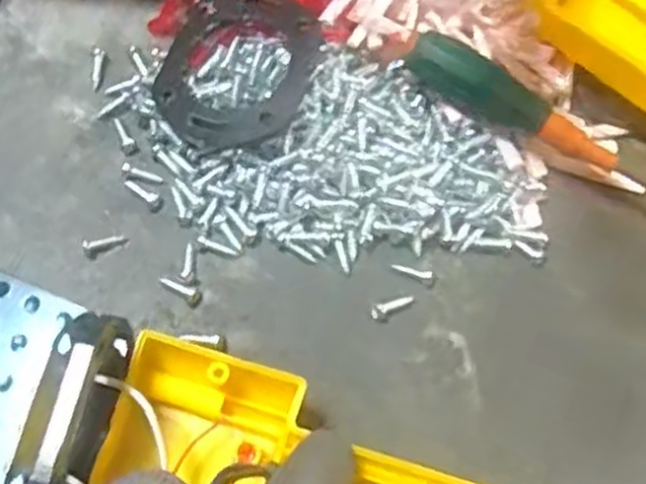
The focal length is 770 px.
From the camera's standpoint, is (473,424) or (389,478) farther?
(473,424)

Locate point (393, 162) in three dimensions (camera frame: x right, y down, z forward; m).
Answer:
(0.022, -0.026, 0.248)

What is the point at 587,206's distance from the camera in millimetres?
269

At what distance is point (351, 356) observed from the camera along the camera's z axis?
9.61 inches

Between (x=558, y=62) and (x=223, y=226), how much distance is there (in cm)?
13.2

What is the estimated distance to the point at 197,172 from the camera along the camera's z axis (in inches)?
9.98

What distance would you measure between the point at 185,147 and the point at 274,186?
3.4cm

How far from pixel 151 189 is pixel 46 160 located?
0.124 ft

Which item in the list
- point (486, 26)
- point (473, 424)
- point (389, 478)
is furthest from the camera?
point (486, 26)

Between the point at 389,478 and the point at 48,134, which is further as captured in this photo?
the point at 48,134

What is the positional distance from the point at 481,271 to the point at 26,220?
15.0 centimetres

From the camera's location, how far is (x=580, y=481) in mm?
242

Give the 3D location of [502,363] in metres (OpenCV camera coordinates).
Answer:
(0.056, 0.038, 0.249)

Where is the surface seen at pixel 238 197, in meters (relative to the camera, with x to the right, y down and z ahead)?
(-0.028, -0.015, 0.251)

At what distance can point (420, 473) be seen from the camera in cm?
21.4

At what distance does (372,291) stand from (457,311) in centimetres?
2.8

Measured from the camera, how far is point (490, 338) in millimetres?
250

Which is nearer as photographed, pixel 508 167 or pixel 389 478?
pixel 389 478

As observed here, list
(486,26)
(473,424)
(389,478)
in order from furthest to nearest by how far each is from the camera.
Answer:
(486,26), (473,424), (389,478)

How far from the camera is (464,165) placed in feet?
0.836

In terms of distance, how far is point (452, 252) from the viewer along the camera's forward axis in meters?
0.257

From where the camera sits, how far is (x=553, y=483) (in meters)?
0.241

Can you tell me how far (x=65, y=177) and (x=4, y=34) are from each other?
62 mm
